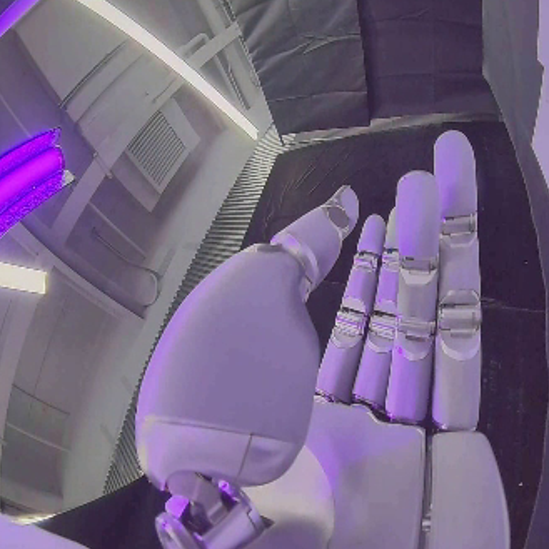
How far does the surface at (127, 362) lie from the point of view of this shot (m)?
Around 1.311m

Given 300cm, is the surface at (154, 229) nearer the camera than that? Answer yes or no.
Yes

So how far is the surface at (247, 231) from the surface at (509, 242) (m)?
Around 1.158m

